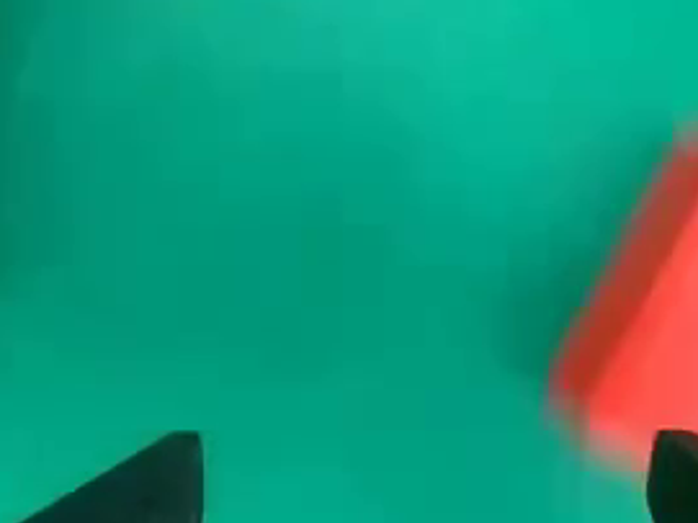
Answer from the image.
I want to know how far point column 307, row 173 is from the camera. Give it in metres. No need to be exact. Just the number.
0.17

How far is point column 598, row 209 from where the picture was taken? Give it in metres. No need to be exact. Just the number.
0.17

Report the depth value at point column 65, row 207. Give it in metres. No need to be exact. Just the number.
0.16

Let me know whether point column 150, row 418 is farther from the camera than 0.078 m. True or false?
true

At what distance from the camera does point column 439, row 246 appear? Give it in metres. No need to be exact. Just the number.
0.17

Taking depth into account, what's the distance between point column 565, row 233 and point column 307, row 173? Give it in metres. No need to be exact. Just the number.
0.05

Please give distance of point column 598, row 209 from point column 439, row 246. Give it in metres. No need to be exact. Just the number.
0.03

